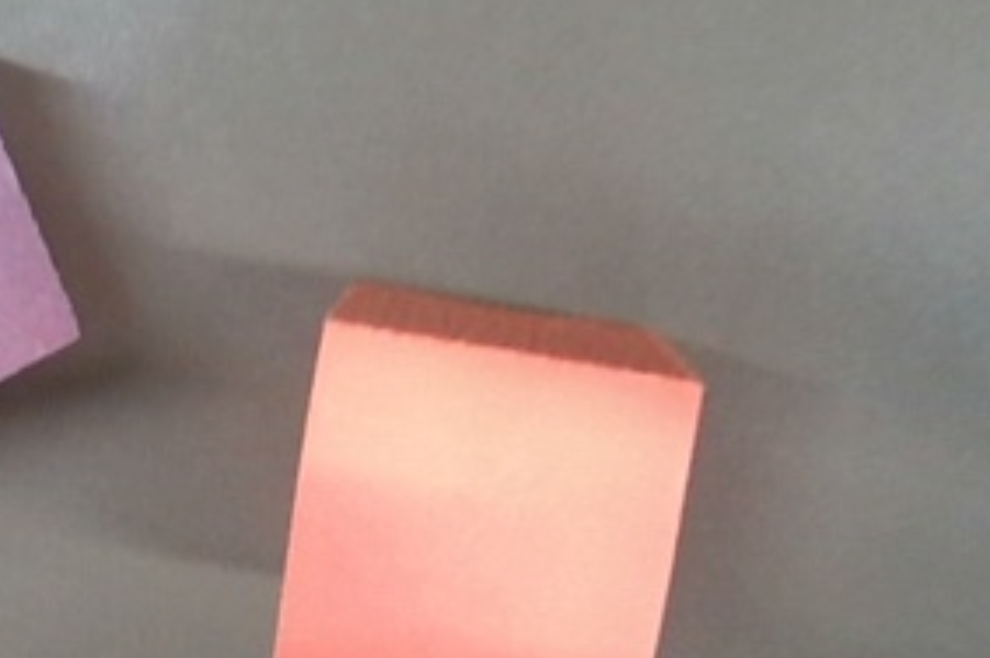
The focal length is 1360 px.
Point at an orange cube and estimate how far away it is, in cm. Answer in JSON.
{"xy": [495, 449], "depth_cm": 21.0}
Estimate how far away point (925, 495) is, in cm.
27.3
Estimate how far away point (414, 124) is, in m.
0.260
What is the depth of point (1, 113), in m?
0.259
